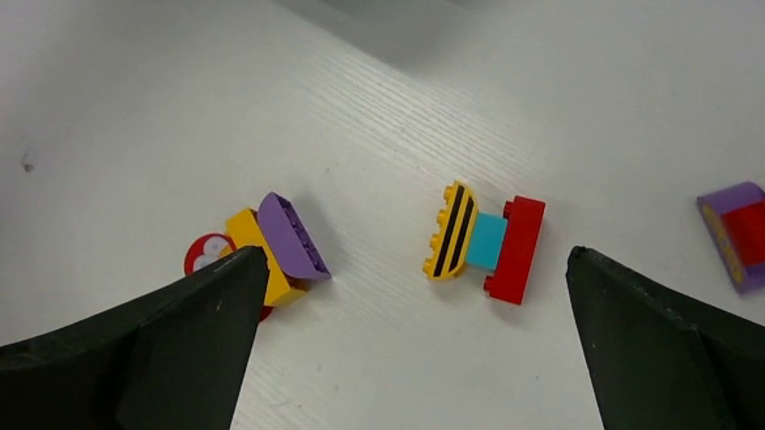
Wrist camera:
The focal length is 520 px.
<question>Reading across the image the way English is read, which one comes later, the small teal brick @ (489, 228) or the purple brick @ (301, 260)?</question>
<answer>The small teal brick.</answer>
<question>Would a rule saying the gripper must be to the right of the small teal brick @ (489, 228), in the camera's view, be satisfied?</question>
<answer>No.</answer>
